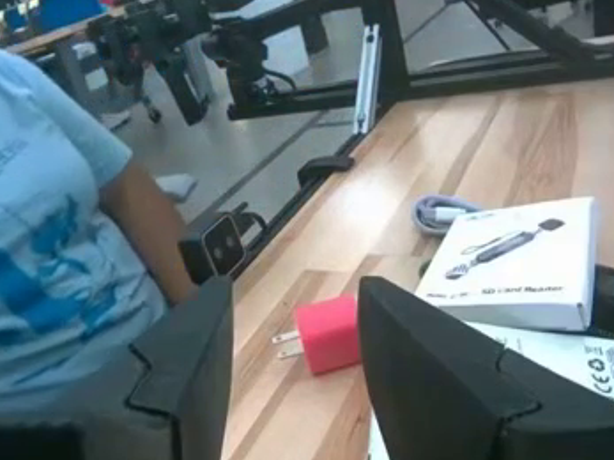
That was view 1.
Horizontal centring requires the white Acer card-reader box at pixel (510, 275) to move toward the left.
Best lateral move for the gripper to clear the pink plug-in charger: left.
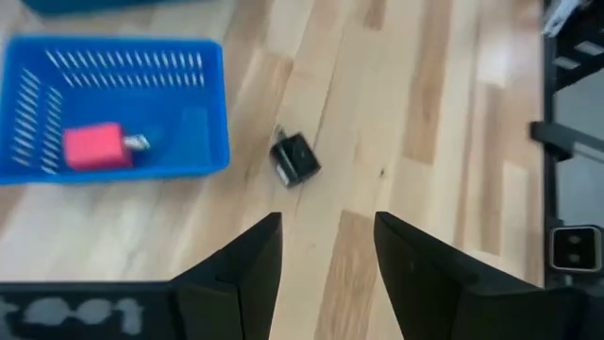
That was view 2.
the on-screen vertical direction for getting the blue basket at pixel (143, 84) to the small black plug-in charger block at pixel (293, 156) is down
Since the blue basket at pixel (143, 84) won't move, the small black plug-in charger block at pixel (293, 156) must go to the left in the image to meet it.
